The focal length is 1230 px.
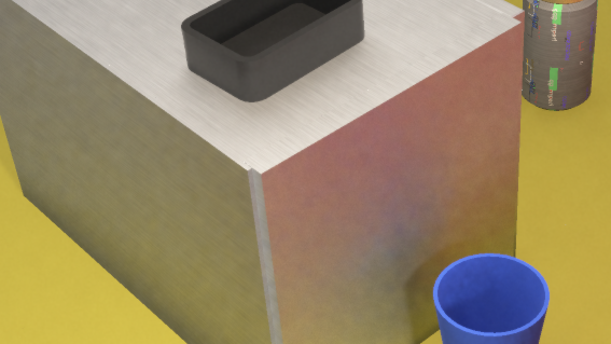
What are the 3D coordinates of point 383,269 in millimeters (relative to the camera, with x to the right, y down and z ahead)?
(56, 70, 884)

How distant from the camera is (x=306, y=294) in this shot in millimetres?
838

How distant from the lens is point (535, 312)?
889 millimetres

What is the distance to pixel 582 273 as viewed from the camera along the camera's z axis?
1.011 m

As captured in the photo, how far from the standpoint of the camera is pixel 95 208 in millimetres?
1008

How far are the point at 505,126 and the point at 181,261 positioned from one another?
10.22 inches

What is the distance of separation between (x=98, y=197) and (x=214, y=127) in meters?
0.231

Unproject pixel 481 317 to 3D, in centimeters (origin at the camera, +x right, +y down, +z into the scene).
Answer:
(13.3, 11.0, 92.6)

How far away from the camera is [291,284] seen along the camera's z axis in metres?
0.821

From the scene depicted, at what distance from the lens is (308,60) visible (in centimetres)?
82.5

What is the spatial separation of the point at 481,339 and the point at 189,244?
21.7 cm

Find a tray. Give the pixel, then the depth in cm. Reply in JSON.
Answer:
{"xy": [269, 24], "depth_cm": 87.6}

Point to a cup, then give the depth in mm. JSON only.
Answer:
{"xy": [490, 307], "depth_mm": 921}

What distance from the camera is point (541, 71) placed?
1155 millimetres

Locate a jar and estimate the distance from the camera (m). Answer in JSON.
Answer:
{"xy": [559, 32], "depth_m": 1.121}

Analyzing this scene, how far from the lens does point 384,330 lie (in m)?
0.923
